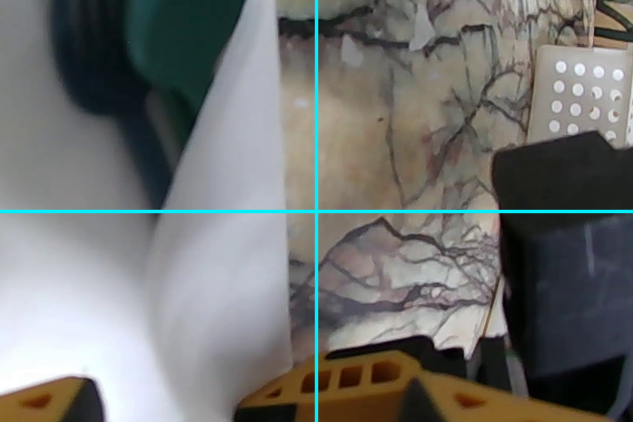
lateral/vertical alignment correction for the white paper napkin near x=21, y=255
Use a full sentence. Aiming the tool tip at the white paper napkin near x=21, y=255 without moving forward requires 45 millimeters left and 6 millimeters up.
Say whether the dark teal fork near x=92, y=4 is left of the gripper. yep
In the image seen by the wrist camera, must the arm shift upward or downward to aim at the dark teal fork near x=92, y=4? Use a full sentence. To point right at the dark teal fork near x=92, y=4, the image-frame shift for the gripper is up.
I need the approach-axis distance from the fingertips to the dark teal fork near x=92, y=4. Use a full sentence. In the pointing direction, the distance still to close between the jaws and the dark teal fork near x=92, y=4 is 58 millimeters.
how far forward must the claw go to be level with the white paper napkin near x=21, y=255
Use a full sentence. The remaining forward travel before the fingers are even with the white paper napkin near x=21, y=255 is 29 millimeters.
